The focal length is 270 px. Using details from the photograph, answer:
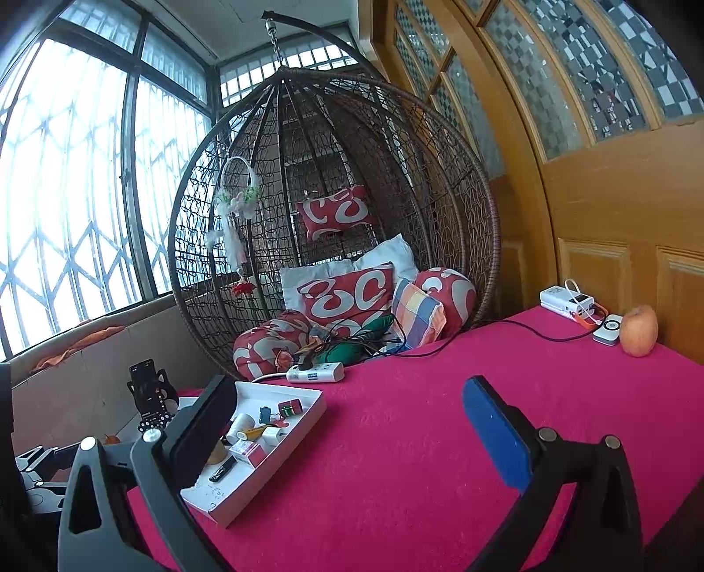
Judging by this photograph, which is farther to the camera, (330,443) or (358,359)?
(358,359)

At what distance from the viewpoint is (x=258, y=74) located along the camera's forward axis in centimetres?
159.9

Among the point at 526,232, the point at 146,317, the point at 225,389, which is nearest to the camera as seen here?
the point at 225,389

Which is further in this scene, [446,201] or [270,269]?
[270,269]

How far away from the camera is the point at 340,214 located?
1.116 m

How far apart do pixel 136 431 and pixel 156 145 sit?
138.4 cm

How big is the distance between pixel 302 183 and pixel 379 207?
0.364 metres

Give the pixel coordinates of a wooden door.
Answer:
(615, 220)

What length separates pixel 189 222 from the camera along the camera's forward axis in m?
0.784

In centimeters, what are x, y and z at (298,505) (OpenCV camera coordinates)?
(-6.4, 26.5, 26.7)

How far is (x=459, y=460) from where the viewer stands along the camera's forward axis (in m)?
0.277

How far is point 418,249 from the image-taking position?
1.085 metres

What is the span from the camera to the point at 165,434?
63 millimetres

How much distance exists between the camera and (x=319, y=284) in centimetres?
108.3

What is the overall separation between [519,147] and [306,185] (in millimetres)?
894

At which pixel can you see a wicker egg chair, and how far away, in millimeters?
(423,183), 1034 millimeters

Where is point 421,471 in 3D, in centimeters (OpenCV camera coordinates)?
(9.1, 21.8, 28.2)

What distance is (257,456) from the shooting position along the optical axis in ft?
1.143

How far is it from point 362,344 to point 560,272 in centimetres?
59.3
